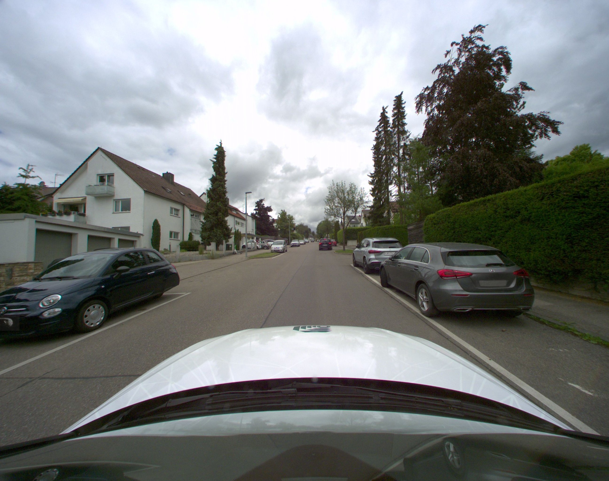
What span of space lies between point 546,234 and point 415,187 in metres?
16.8

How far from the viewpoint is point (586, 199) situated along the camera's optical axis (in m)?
4.56

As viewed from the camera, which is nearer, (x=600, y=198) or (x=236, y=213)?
(x=600, y=198)

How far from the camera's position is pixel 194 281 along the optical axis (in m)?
9.58

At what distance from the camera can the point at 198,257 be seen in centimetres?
1982

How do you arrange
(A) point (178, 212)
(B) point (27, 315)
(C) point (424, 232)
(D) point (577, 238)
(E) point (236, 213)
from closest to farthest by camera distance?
(B) point (27, 315)
(D) point (577, 238)
(C) point (424, 232)
(A) point (178, 212)
(E) point (236, 213)

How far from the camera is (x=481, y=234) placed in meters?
7.61

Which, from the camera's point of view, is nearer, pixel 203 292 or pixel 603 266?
pixel 603 266

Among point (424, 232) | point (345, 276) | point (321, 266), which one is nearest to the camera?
point (345, 276)

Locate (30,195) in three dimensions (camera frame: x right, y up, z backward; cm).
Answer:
(-3408, 525, -2790)

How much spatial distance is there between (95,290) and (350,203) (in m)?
20.6

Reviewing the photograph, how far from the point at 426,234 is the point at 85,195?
103ft

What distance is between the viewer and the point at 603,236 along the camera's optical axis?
4.38m

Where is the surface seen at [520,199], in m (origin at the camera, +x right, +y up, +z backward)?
(5.67, 1.05, -6.10)

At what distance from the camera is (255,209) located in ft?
213

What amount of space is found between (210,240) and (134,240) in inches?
278

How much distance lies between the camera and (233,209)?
50568 mm

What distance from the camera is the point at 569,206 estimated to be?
4.85m

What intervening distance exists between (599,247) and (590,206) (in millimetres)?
811

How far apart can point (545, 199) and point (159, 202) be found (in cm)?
2894

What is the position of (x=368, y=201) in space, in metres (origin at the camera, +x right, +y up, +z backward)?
(6.39, 3.98, -24.28)

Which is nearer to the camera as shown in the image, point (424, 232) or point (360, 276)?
point (360, 276)

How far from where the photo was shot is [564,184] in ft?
16.4
